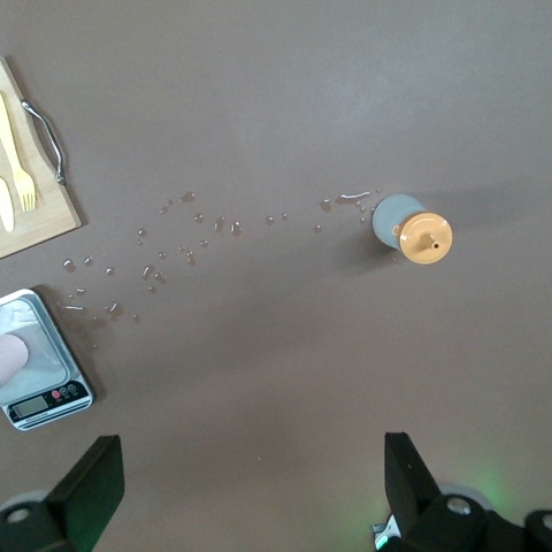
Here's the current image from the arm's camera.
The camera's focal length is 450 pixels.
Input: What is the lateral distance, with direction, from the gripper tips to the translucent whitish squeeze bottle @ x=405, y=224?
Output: 14 cm to the right
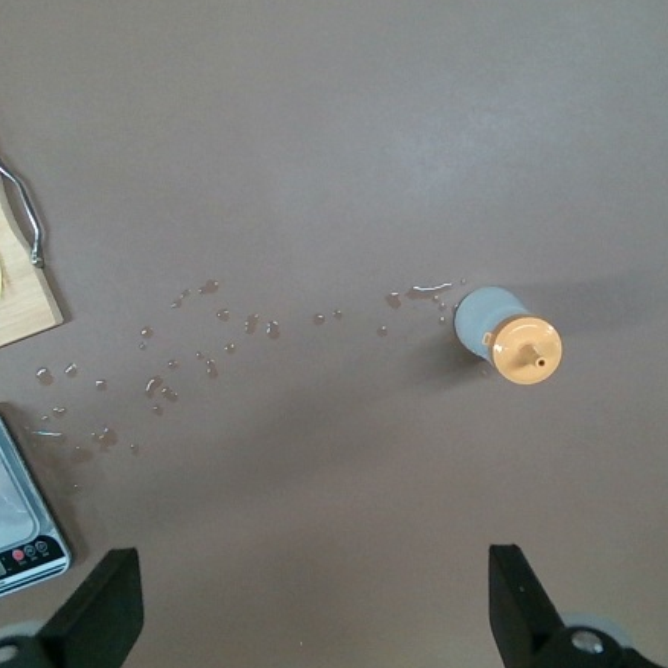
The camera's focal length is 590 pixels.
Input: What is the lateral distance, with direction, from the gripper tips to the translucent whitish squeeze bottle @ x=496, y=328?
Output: 13 cm to the right
